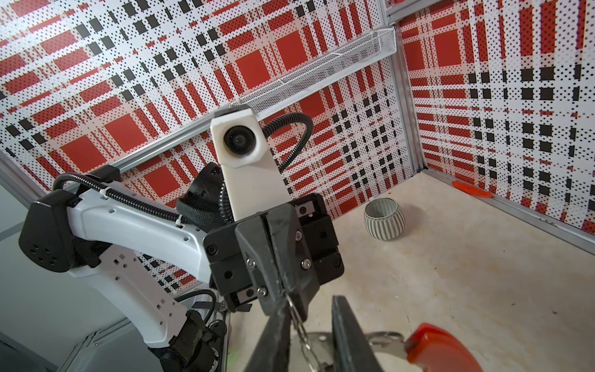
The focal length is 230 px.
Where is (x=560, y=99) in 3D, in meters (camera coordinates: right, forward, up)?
(0.455, 0.368, 0.140)

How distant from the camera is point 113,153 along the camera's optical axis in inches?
24.72

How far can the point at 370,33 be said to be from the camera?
2.066ft

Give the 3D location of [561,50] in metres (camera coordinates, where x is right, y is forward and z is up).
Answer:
(0.419, 0.338, 0.202)

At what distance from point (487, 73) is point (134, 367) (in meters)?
1.082

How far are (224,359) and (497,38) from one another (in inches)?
32.74

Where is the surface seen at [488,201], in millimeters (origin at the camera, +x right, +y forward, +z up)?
(487, 554, -36)

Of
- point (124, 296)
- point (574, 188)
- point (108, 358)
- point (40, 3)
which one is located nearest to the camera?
point (124, 296)

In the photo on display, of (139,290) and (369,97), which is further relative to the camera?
(369,97)

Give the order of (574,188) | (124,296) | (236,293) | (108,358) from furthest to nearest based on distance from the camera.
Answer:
(108,358), (574,188), (124,296), (236,293)

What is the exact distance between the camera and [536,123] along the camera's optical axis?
41.7 cm

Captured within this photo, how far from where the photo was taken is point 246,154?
169mm

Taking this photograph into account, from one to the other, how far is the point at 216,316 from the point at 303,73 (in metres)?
0.657

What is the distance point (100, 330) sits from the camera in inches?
32.19

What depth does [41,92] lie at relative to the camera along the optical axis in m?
0.559

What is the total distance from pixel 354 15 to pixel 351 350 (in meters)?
0.757

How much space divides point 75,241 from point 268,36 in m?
0.565

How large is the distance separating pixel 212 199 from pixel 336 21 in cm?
60.7

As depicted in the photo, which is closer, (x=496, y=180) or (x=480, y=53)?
(x=480, y=53)

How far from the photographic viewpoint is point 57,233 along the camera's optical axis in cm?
29.2

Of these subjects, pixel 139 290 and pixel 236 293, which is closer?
pixel 236 293

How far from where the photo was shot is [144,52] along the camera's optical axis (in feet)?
1.862

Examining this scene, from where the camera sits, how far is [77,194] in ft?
1.025
